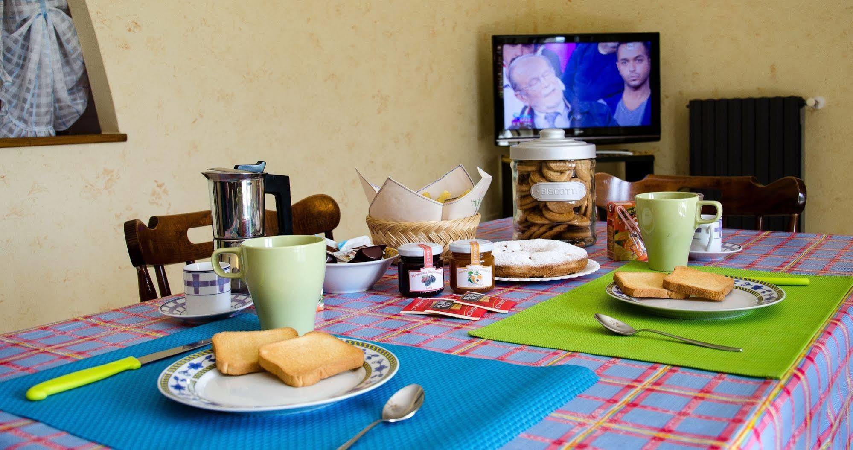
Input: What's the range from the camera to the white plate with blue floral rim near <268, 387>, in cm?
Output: roughly 93.2 cm
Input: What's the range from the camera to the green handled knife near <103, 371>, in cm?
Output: roughly 100.3 cm
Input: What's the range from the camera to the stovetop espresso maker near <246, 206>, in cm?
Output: roughly 121.1 cm
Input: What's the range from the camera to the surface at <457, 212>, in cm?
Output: roughly 148.6 cm
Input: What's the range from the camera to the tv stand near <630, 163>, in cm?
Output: roughly 373.3 cm
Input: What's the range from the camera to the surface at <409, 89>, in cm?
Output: roughly 346.3 cm
